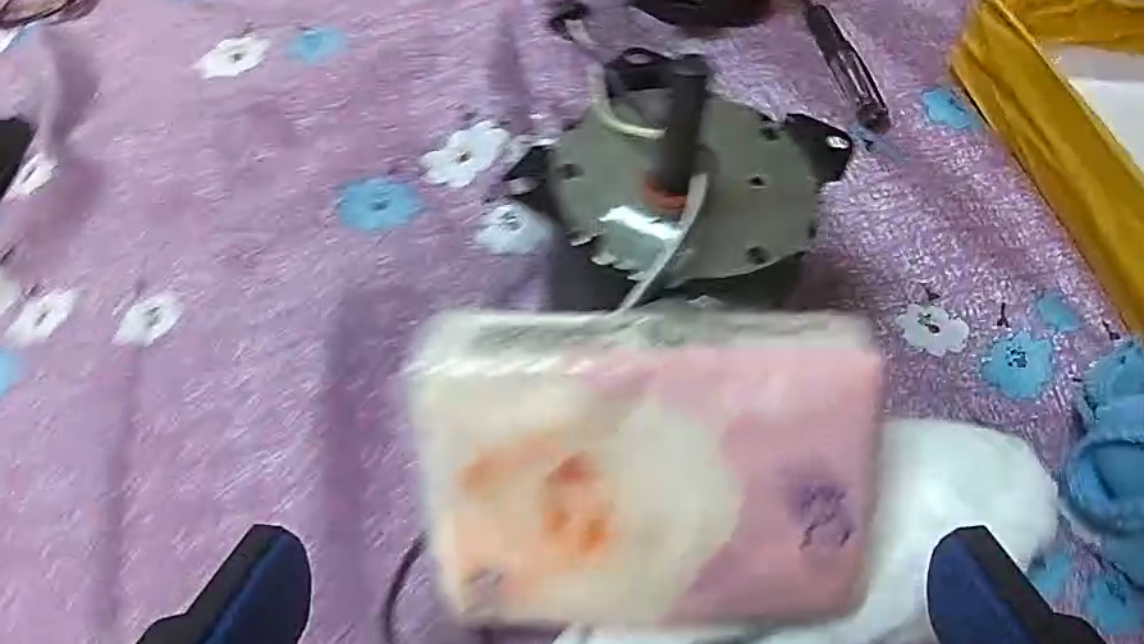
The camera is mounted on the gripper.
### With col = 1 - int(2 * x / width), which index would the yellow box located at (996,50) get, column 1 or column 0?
column 0

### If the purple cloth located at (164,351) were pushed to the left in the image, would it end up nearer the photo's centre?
no

